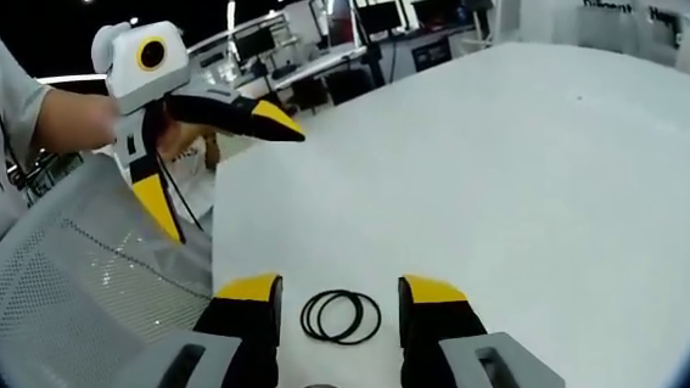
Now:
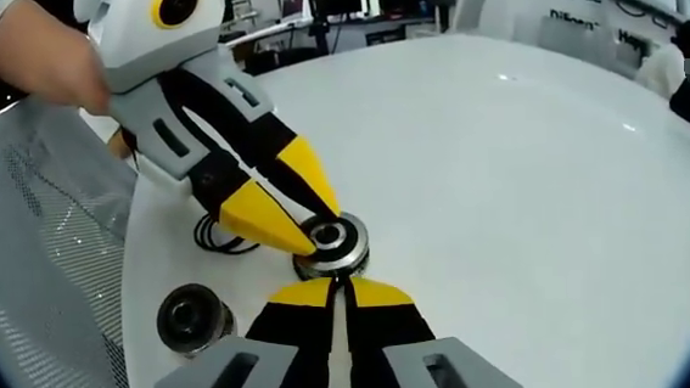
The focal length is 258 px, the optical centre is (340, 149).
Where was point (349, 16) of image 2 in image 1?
[391, 32]
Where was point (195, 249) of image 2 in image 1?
[305, 338]
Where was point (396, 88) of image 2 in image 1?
[470, 124]
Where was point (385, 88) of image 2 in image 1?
[459, 125]
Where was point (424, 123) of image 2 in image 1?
[510, 170]
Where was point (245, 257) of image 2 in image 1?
[363, 345]
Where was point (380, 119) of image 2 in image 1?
[467, 169]
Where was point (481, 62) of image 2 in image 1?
[541, 78]
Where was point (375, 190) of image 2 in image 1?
[481, 260]
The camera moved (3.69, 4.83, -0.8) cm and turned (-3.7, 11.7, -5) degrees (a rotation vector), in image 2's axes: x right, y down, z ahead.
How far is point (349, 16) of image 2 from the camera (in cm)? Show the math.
In image 1: (391, 32)
Lens distortion: too large to triangulate
Depth ≈ 235.7 cm
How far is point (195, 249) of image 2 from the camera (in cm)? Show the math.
In image 1: (305, 338)
Lens distortion: too large to triangulate
Depth ≈ 15.1 cm
